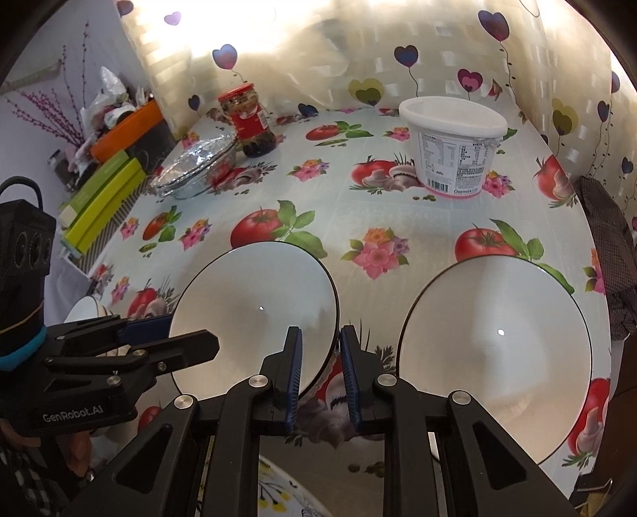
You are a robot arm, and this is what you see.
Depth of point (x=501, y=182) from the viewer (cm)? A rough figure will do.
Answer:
23cm
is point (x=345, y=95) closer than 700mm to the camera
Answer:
Yes
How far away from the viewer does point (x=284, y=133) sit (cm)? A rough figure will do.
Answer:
44cm
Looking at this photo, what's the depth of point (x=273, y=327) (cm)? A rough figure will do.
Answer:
16cm
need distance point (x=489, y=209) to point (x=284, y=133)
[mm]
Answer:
408mm
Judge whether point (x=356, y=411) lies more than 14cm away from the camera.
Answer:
No
